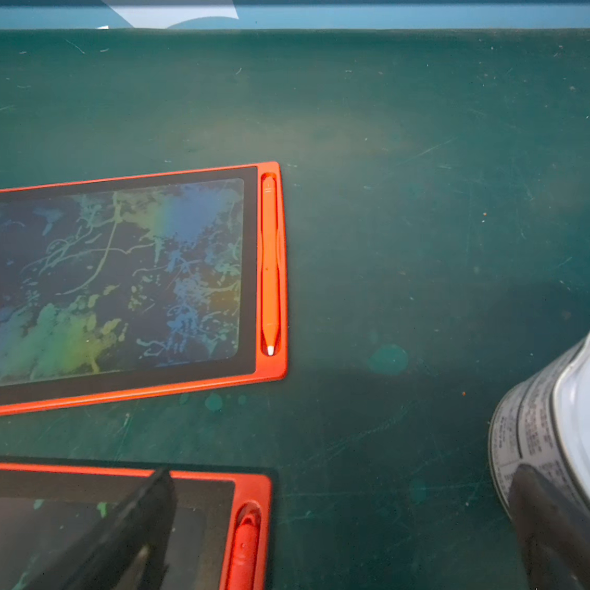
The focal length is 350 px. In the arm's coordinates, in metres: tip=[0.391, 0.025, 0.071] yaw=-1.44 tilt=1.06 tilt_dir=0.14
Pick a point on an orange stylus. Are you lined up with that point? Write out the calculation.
Orange stylus: at (270, 259)
Going straight down, the gripper lands at: (338, 511)
Offset right in the image ≈ -0.042 m
Offset up in the image ≈ 0.119 m
Image right, in the arm's axes = (cos(yaw), sin(yaw)) = (cos(-1.44), sin(-1.44)) = (0.130, -0.991)
Image up, in the arm's axes = (-sin(yaw), cos(yaw)) = (0.991, 0.130)
Move = offset right * image right + offset up * image up = -0.042 * (0.130, -0.991) + 0.119 * (0.991, 0.130) = (0.112, 0.057) m
Goal = tip + move = (0.391, 0.025) + (0.112, 0.057) = (0.503, 0.082) m
Distance to move = sqrt(0.112^2 + 0.057^2) = 0.126 m
Lined up (within 0.02 m)? 0.126 >= 0.02, so no
